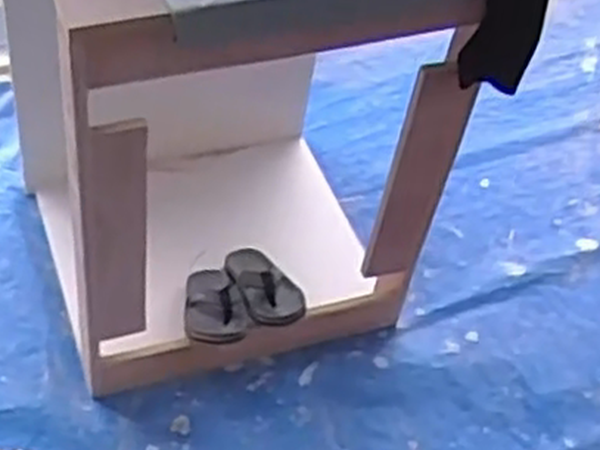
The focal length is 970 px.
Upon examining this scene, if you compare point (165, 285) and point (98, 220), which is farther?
point (165, 285)

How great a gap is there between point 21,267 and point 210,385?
1.301ft

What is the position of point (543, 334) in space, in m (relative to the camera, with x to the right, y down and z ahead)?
(0.432, 0.195, 1.814)

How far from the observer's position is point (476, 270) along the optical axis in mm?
1904

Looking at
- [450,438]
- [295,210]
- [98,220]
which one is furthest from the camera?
[295,210]

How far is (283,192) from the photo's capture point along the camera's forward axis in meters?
1.873

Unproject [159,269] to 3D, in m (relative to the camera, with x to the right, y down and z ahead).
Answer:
(-0.252, 0.079, 1.731)

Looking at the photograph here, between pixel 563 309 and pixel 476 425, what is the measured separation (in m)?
0.336

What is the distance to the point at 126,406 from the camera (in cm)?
159.8

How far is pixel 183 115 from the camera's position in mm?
1850

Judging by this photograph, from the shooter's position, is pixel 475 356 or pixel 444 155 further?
pixel 475 356

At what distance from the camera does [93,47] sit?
3.466 ft

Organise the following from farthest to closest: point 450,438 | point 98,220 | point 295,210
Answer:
point 295,210, point 450,438, point 98,220

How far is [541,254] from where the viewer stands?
194.5 cm

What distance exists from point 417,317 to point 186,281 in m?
0.427

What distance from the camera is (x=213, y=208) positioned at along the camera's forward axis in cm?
178.7

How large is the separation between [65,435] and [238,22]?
0.766 meters

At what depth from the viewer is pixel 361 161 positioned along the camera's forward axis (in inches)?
80.61

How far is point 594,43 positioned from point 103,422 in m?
1.546

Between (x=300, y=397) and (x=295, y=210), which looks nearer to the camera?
(x=300, y=397)

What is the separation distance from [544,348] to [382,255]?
39.6 centimetres

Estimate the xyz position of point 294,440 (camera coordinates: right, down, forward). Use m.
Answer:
(-0.012, 0.350, 1.599)

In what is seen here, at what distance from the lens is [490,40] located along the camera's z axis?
4.225ft
